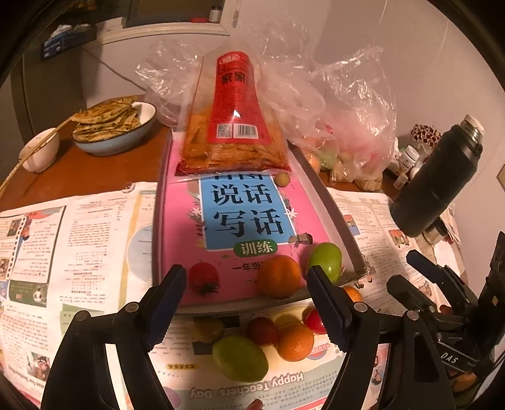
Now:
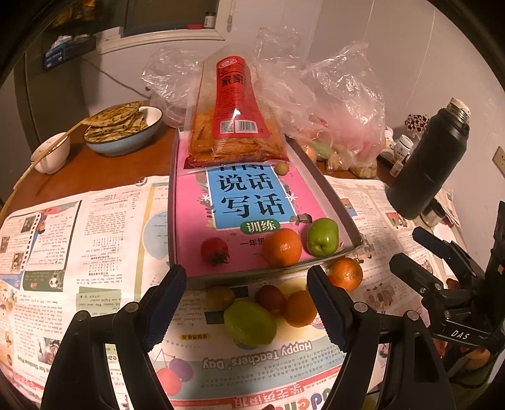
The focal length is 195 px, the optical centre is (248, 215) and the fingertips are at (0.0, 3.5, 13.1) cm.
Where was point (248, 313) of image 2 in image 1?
[239, 347]
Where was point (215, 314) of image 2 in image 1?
[203, 346]
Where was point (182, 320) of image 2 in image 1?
[169, 349]
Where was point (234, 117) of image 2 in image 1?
[233, 120]
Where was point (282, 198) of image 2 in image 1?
[281, 214]
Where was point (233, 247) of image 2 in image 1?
[224, 273]
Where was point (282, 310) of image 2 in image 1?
[275, 343]
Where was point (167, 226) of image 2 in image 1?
[153, 241]
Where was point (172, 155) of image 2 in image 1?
[163, 159]
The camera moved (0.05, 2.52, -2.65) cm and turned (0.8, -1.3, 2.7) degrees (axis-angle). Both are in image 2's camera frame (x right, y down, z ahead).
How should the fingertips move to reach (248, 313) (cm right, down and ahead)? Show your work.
Same point in image 1: (239, 347)
Lens distortion: too large to triangulate
Estimated depth ≈ 15.2 cm
Right of the camera ≈ 0.0 cm
Down from the camera ≈ 8.3 cm
Offset = (right, down, depth) − fingertips = (0.0, 8.3, 15.2) − (0.0, 3.5, 13.1) = (0.0, 4.8, 2.1) cm
Between the fingers? no
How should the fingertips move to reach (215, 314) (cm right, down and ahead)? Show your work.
Same point in image 1: (203, 346)
Lens distortion: too large to triangulate
Estimated depth ≈ 17.5 cm
Right of the camera ≈ -3.3 cm
Down from the camera ≈ 9.9 cm
Offset = (right, down, depth) − fingertips = (-3.3, 9.9, 17.5) − (0.0, 3.5, 13.1) = (-3.3, 6.4, 4.4) cm
Between the fingers? no
